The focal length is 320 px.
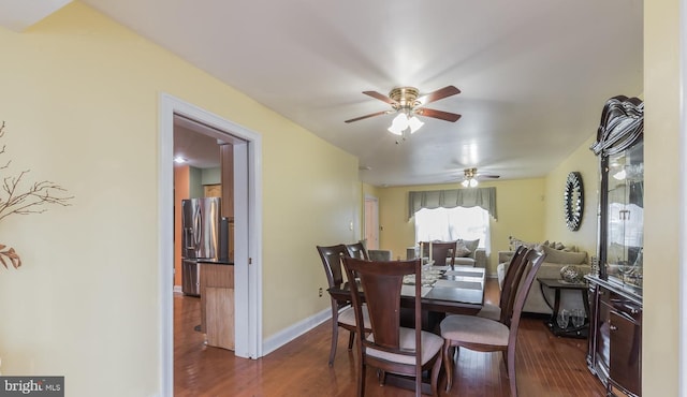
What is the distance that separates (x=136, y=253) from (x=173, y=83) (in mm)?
1142

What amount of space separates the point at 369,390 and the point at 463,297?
3.28 feet

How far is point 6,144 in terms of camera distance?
4.56 ft

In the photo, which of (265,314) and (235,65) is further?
(265,314)

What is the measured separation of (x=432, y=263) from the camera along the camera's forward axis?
11.6 ft

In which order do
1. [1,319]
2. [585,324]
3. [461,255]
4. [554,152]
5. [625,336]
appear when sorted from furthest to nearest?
[461,255]
[554,152]
[585,324]
[625,336]
[1,319]

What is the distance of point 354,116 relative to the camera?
11.0 feet

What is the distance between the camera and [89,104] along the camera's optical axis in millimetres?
1698

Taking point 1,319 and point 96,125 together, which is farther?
point 96,125

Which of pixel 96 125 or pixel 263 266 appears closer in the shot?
pixel 96 125

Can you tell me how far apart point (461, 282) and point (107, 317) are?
100 inches

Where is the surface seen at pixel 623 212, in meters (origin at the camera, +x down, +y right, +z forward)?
(0.11, 2.05, 2.36)

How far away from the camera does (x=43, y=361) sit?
1.50 meters

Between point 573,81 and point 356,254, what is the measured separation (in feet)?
8.10

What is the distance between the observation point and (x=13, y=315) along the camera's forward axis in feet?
4.57

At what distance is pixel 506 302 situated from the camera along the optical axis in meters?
2.77

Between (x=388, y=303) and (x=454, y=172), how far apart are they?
5.43 meters

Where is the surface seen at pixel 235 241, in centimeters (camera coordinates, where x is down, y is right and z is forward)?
(42, -103, 309)

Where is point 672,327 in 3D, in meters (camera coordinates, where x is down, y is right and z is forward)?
(0.30, 0.76, 0.74)

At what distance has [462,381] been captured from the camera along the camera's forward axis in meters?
2.59

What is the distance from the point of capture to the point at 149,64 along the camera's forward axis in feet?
6.61

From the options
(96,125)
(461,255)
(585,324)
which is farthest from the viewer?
(461,255)

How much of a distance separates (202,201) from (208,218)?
1.08 ft
